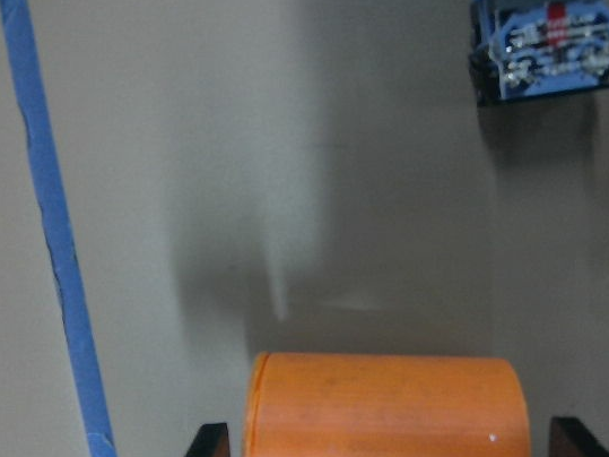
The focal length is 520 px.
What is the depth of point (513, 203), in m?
0.175
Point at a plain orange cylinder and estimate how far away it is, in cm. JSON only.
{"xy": [385, 423], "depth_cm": 14.7}
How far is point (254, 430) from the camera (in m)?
0.145
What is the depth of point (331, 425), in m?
0.146
